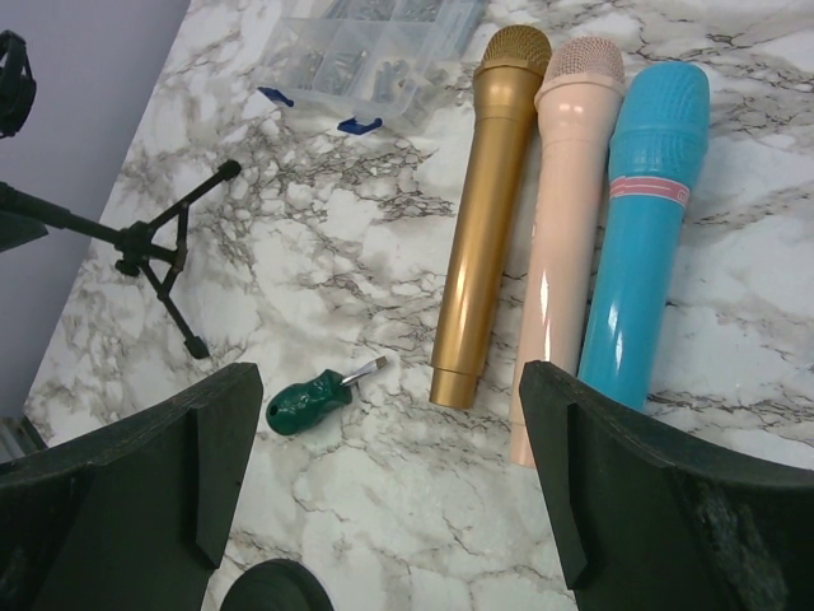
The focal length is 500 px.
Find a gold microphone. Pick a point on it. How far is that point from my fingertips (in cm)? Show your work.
Where the fingertips would meet: pixel (390, 374), depth ~ 14.9 cm
Gold microphone: pixel (510, 73), depth ~ 29.2 cm
Ahead = object depth - fingertip depth = 29.2 - 14.9 = 14.3 cm
Right of the fingertips ~ 6.5 cm
Down from the fingertips ~ -15.8 cm
Distance = sqrt(ahead**2 + right**2 + down**2) = sqrt(14.3**2 + 6.5**2 + (-15.8)**2) = 22.3 cm
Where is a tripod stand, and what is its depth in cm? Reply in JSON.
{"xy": [134, 241], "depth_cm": 45.0}
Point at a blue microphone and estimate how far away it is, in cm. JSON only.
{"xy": [663, 126], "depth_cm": 23.4}
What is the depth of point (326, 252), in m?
0.404
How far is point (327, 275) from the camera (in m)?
0.396
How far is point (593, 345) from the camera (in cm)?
23.8
